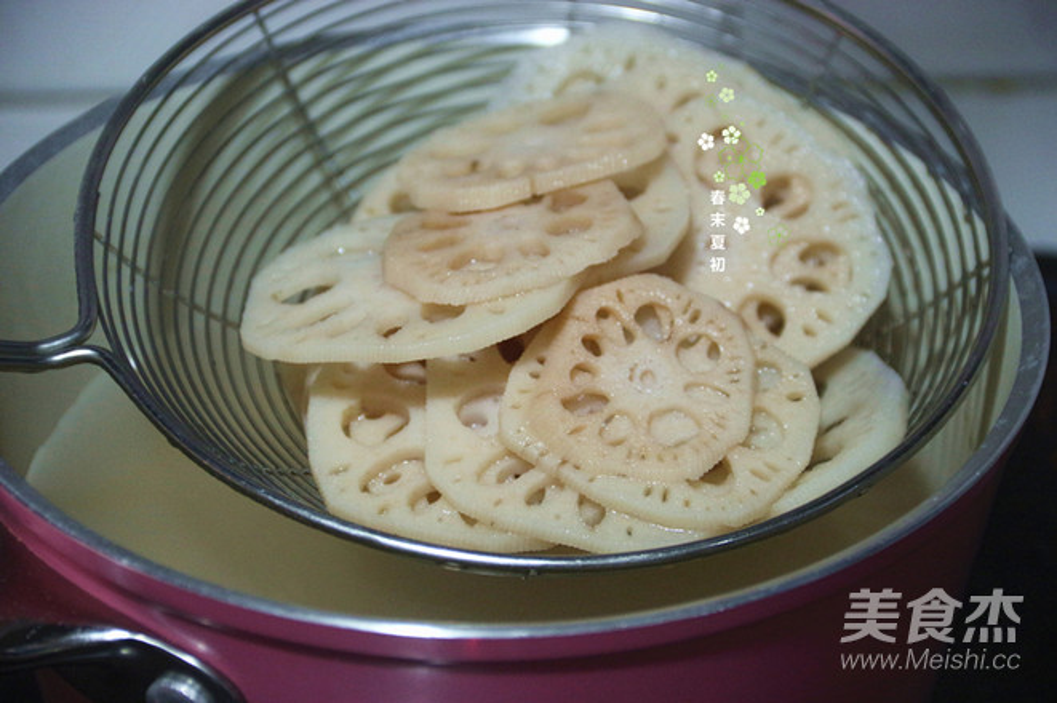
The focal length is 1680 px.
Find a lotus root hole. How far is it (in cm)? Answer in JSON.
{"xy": [373, 422], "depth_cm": 38.4}
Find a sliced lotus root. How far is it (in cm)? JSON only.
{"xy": [371, 310], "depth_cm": 37.5}
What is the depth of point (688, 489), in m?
0.350
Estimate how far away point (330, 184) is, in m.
0.481
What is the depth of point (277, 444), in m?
0.411
